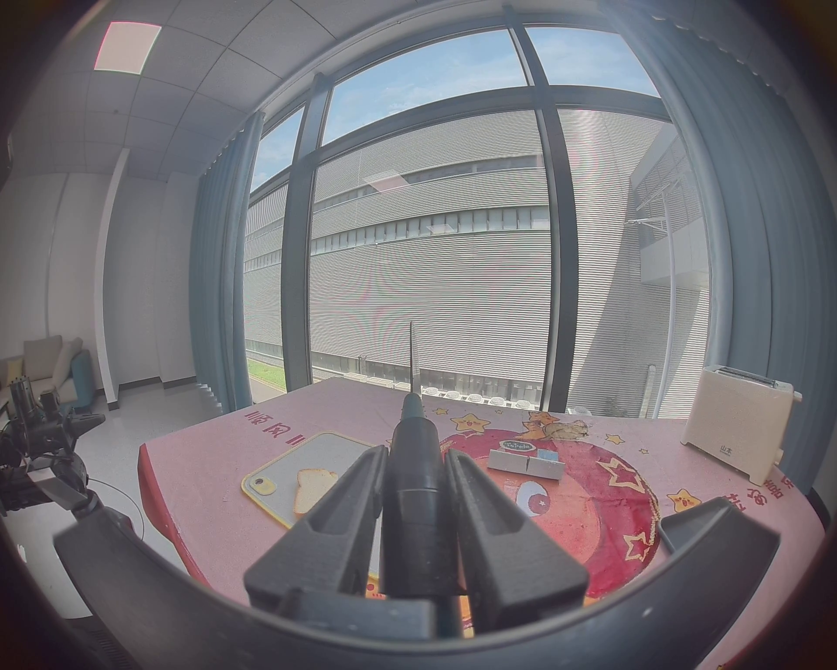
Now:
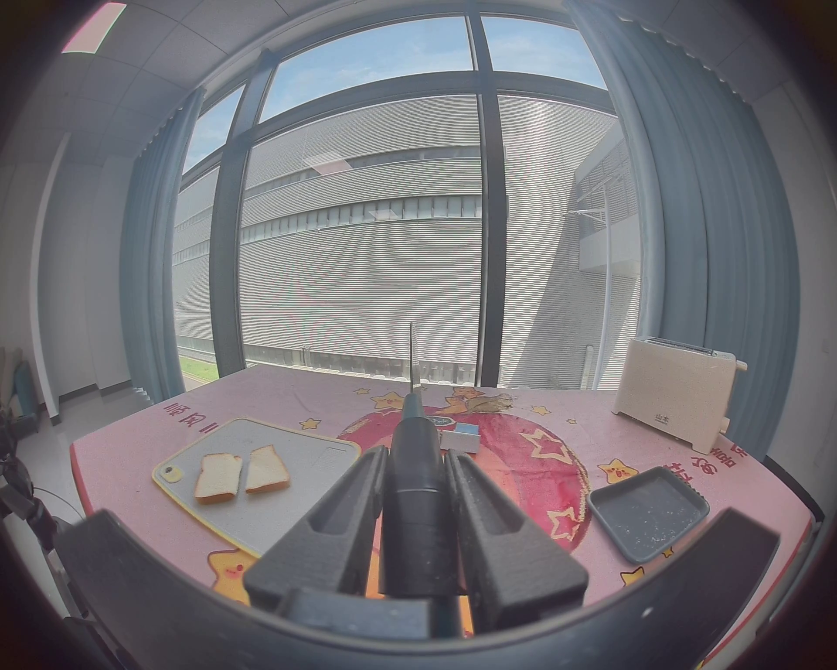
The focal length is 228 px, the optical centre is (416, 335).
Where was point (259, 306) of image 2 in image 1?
[322, 315]
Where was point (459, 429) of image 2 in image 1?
[540, 455]
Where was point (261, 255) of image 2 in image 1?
[322, 267]
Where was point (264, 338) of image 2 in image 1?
[327, 346]
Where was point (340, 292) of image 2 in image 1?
[400, 306]
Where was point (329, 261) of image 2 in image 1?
[389, 276]
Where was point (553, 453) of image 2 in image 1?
[628, 482]
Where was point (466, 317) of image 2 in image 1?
[525, 332]
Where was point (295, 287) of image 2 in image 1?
[355, 300]
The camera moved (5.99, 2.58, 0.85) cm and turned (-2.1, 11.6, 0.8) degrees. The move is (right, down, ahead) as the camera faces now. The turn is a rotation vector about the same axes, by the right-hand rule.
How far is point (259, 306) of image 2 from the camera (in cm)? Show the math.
Same point in image 1: (322, 315)
Lens distortion: too large to triangulate
Depth by eye ≈ 115.5 cm
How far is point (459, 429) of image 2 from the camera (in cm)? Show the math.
Same point in image 1: (540, 455)
Lens distortion: too large to triangulate
Depth by eye ≈ 36.2 cm
